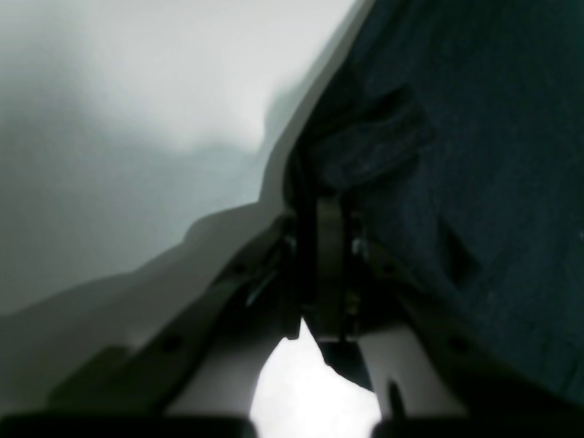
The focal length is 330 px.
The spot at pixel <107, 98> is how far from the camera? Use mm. 111 millimeters.
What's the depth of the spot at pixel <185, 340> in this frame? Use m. 0.065 meters.
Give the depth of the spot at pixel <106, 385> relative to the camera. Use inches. 2.2 inches.
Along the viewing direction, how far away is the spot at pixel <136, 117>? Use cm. 11.5 centimeters.
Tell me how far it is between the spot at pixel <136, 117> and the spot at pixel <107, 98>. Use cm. 1.0 centimeters.
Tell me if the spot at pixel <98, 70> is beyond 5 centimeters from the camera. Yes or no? Yes.
